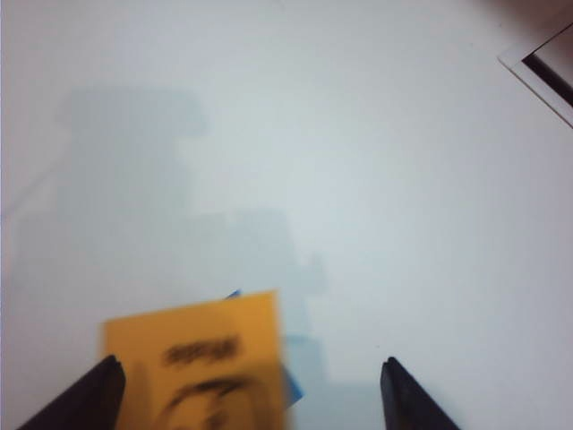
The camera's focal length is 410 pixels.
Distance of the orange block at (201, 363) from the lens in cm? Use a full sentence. From the lens, the orange block at (201, 363) is about 11.5 cm away.
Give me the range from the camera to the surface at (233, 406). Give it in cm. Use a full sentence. The distance between the camera and the surface at (233, 406) comes out to 11.2 cm.
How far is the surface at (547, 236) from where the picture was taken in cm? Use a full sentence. In this image, the depth of the surface at (547, 236) is roughly 25.4 cm.
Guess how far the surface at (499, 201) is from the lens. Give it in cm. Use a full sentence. The distance from the camera to the surface at (499, 201) is 26.0 cm.
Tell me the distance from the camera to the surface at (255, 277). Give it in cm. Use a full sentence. Relative to the camera, the surface at (255, 277) sits at a depth of 22.6 cm.
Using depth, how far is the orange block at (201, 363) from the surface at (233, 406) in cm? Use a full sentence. Between the orange block at (201, 363) and the surface at (233, 406), the distance is 1.4 cm.
